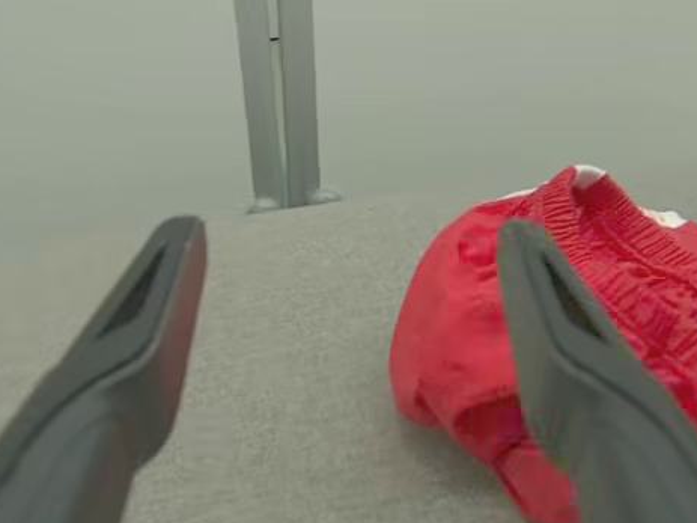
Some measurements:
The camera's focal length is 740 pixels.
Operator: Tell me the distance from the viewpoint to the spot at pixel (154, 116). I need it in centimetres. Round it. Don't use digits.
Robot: seventy-six centimetres
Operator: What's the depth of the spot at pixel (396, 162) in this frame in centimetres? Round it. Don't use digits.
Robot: eighty-six centimetres
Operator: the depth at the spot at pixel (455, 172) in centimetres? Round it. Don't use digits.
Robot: eighty-eight centimetres
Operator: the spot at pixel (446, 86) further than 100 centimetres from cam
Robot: no
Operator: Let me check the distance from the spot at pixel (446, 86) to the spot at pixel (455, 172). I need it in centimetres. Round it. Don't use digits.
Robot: eleven centimetres
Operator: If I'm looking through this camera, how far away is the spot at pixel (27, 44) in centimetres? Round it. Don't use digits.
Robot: sixty-nine centimetres
